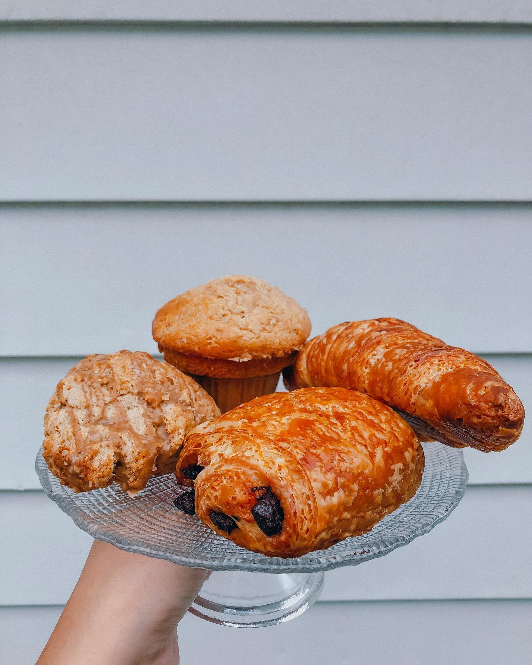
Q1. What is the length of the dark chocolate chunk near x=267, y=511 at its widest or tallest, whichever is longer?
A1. I'd guess 2.4 cm.

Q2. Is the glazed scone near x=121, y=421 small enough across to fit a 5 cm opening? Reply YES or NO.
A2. NO.

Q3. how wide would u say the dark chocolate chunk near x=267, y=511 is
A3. Around 1.5 cm across.

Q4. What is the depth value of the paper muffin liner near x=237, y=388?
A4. It's about 62.4 cm away.

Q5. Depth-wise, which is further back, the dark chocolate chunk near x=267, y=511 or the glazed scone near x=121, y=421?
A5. Farther: the glazed scone

